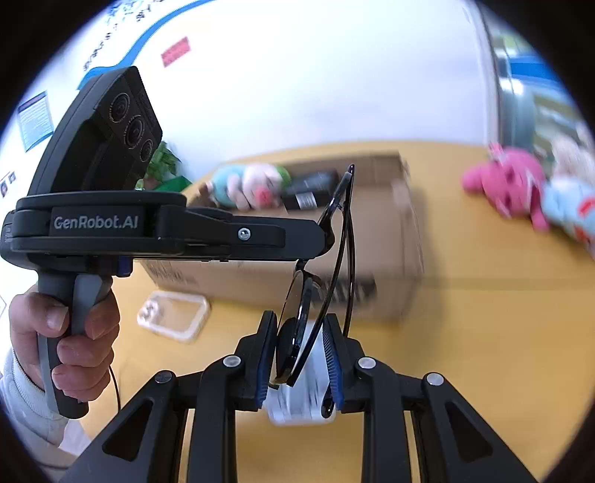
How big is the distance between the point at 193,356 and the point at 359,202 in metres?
0.402

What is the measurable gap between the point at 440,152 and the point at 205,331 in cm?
84.9

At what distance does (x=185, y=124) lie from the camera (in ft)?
3.364

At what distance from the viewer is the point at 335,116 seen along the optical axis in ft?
2.748

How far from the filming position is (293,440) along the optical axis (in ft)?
0.531

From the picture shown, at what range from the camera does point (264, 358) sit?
0.263ft

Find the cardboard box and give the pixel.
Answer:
[316, 260]

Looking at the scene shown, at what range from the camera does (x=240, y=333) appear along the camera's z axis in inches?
10.84

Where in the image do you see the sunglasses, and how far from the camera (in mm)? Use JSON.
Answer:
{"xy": [298, 327], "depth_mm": 97}

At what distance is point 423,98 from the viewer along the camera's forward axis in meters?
0.655

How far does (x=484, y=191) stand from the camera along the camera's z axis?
0.375 meters

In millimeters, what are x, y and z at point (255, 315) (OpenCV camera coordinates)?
(-59, 81, 293)

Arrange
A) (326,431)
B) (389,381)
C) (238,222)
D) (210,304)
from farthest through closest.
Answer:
(210,304) → (326,431) → (238,222) → (389,381)

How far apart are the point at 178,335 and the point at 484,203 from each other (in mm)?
621

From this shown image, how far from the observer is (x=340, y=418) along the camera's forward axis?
0.171 meters

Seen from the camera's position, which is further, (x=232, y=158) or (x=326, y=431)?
(x=232, y=158)

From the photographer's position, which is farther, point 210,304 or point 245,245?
point 210,304

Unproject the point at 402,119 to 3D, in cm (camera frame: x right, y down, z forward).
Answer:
(42.9, -56.4, 75.1)

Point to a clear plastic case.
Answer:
[173,316]

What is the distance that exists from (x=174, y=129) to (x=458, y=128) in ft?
4.853
